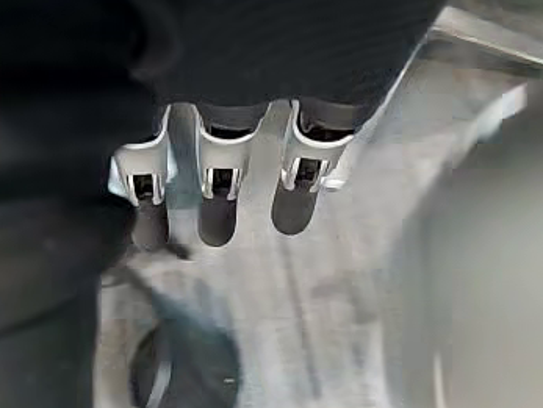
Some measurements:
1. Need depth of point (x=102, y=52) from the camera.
Approximately 49 mm.
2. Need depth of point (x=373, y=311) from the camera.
Approximately 607 mm.
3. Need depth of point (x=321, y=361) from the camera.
Approximately 602 mm.
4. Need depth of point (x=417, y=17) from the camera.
Approximately 75 mm.
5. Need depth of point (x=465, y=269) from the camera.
Approximately 193 mm.
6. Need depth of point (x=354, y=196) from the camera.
Approximately 671 mm.
